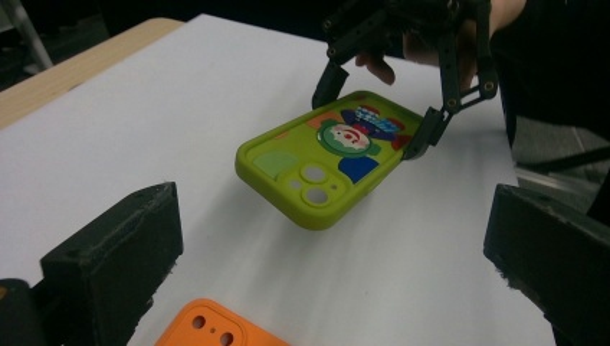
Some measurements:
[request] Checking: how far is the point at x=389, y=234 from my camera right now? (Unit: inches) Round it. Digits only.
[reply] 10
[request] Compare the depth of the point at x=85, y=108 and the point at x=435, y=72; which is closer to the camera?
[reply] point at x=85, y=108
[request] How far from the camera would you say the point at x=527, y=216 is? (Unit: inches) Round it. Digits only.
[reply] 3
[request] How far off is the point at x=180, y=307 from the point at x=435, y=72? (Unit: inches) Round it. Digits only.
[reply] 18
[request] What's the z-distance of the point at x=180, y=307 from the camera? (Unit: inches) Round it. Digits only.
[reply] 8
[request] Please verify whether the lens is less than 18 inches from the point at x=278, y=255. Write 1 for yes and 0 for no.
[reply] 1
